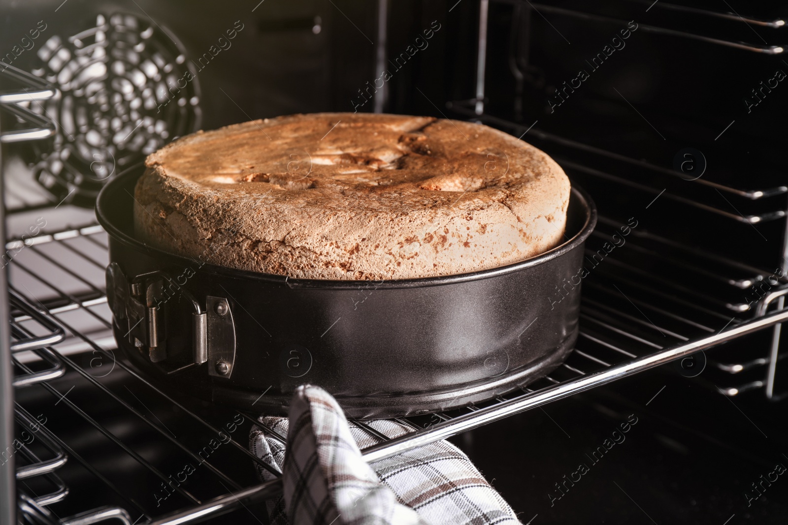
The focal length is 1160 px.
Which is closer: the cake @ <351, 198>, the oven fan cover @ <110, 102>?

The cake

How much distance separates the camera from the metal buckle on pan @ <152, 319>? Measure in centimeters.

62.6 cm

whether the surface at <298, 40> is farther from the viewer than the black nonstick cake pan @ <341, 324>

Yes

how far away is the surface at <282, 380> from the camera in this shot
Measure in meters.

0.609 m

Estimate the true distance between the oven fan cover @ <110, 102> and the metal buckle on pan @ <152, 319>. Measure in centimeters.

24.9 cm

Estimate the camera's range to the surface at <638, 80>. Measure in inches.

32.7 in

